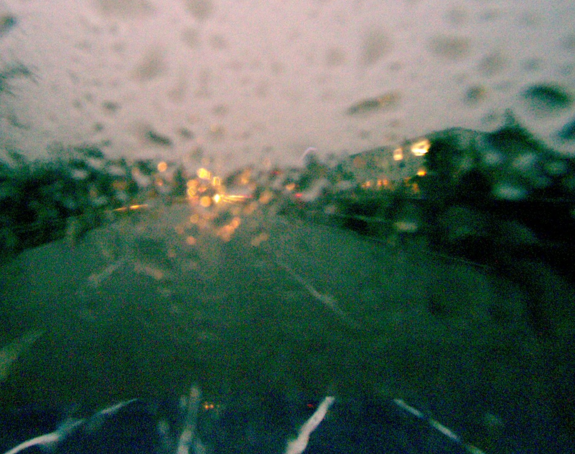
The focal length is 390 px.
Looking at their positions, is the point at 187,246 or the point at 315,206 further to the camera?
the point at 315,206

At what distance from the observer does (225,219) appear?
2520 centimetres

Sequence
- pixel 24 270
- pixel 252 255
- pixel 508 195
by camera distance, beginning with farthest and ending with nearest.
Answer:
pixel 508 195 → pixel 252 255 → pixel 24 270

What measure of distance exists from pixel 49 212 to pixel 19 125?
643 cm

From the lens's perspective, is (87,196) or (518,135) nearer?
(87,196)

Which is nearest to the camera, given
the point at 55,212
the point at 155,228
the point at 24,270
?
the point at 24,270

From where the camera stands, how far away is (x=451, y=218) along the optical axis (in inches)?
495

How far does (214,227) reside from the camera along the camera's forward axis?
2010 cm

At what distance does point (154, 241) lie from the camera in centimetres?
1404

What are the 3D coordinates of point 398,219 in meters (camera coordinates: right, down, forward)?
(3.38, -0.27, 13.94)

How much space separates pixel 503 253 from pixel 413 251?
6.38 ft

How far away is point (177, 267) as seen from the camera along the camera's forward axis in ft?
29.4

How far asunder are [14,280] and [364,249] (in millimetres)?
8899

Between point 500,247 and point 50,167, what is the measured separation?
5934 cm

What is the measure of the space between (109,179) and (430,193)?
153 ft

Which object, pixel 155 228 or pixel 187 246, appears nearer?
pixel 187 246

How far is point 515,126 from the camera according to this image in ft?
232

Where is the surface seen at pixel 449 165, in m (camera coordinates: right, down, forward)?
(23.84, -9.75, 67.44)

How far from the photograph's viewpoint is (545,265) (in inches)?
350

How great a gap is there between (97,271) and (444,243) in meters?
9.23

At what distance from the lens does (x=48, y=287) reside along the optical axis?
694cm

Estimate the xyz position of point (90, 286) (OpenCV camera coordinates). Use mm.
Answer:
(-3773, 1165, 7025)

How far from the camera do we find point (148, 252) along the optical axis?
1133cm
